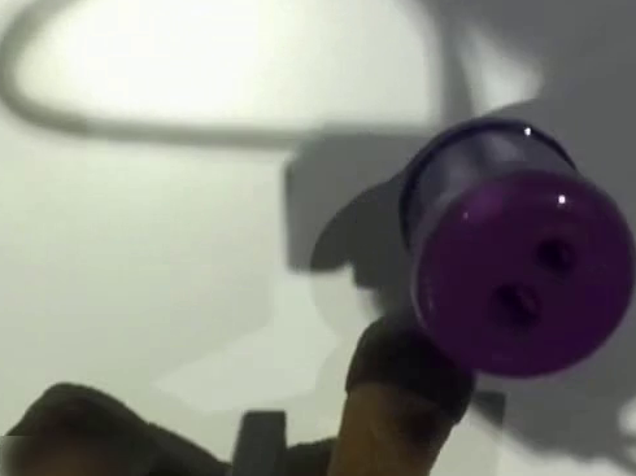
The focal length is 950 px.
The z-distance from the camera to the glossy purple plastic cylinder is 183 millimetres.
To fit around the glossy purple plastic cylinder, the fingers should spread 42 millimetres.
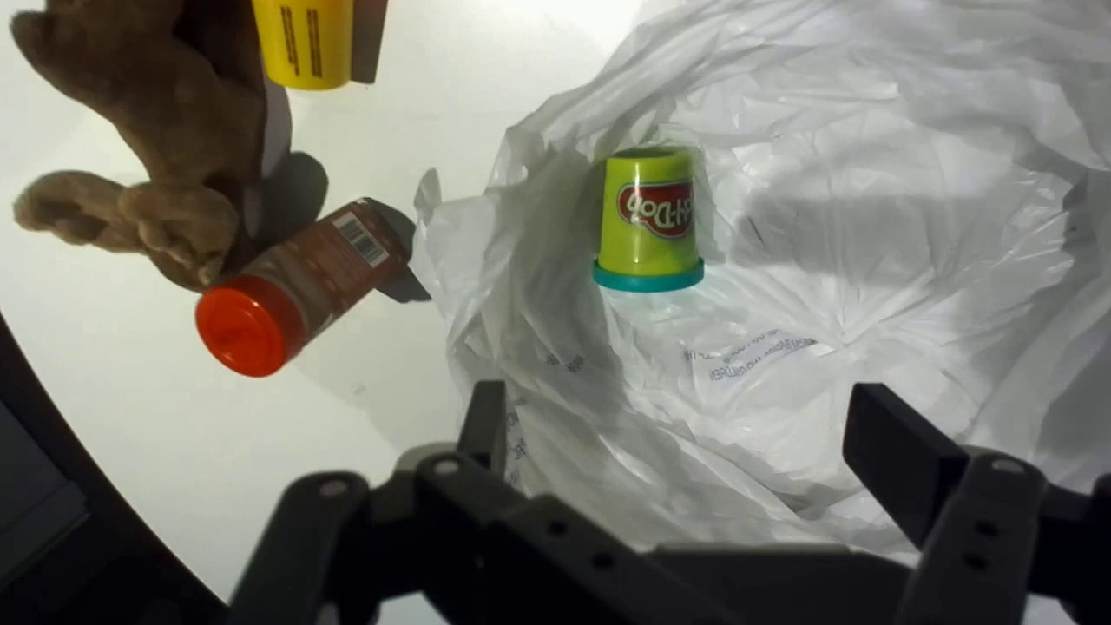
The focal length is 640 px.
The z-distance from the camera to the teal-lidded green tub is 267 millimetres.
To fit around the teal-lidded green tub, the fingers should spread 39 millimetres.
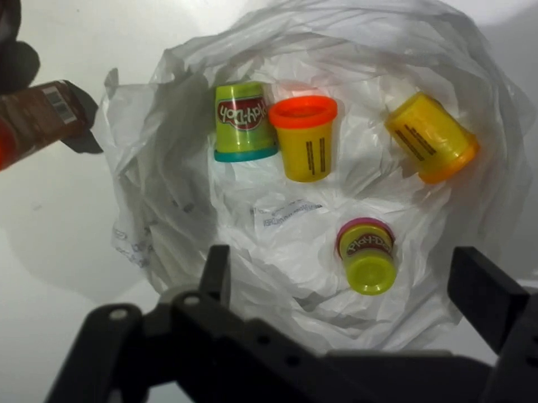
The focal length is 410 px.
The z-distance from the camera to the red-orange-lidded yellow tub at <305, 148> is 304 millimetres.
